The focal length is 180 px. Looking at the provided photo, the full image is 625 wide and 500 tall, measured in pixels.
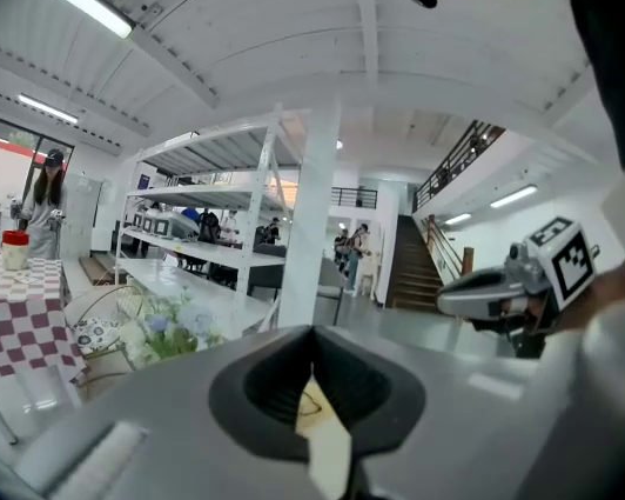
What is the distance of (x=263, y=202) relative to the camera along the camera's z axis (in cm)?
122.3

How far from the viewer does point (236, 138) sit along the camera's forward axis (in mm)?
1068

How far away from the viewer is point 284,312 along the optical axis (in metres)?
1.28

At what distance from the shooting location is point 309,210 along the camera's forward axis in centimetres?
127.7

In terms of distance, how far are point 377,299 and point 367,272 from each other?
684 millimetres

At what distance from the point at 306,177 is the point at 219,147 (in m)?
0.77

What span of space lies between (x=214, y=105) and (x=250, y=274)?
7.019 ft

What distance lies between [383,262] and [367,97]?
2.53 m

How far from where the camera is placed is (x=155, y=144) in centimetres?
222.6

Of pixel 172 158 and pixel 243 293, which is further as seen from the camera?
pixel 172 158

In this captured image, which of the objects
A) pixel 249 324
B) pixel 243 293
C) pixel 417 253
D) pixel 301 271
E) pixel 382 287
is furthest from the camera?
pixel 417 253

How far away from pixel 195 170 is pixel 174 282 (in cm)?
129.4

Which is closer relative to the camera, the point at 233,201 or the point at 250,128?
the point at 250,128

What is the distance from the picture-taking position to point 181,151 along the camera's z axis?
49.17 inches

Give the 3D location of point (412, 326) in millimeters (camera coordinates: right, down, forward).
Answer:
(1408, 1087, 2233)

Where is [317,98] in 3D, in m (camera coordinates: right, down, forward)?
(0.057, -1.371, 1.291)

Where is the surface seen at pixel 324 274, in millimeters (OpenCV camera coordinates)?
(112, 224, 1598)

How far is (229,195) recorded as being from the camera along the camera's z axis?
1.16 m

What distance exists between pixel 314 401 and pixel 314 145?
153.7cm

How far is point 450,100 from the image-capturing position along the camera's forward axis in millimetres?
1045

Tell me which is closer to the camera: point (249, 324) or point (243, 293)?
point (243, 293)

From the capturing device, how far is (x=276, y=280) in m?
1.66

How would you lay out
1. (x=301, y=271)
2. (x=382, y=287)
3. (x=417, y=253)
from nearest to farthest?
(x=301, y=271) → (x=382, y=287) → (x=417, y=253)
